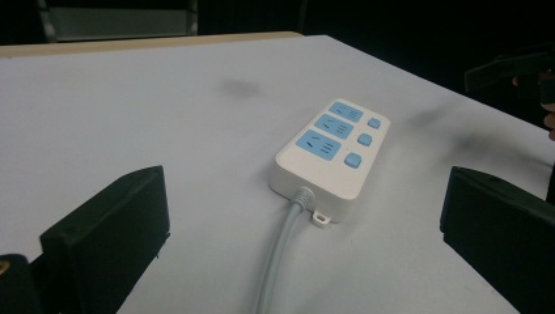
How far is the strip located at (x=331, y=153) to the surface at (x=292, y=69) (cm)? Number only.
25.3

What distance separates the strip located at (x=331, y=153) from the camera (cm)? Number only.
24.7

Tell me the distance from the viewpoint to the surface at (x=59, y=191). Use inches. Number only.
7.9

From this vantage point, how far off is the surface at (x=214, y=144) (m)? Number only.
0.274

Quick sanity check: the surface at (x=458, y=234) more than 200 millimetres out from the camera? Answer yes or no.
No.

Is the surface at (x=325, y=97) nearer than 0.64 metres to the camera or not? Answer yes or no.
Yes.

